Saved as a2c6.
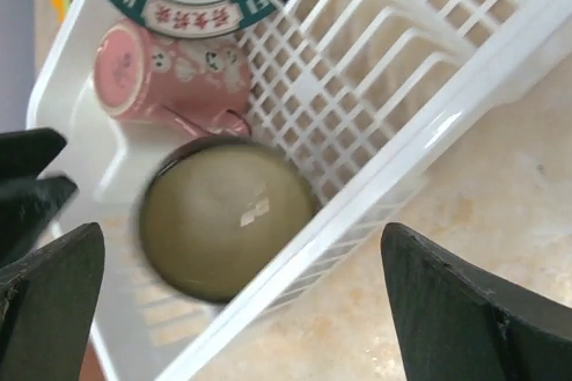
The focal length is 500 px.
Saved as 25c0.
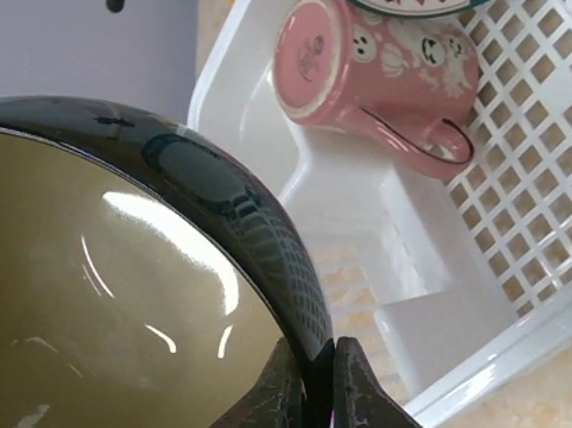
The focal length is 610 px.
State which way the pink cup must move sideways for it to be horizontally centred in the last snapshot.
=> left
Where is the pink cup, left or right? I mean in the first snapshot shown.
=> left
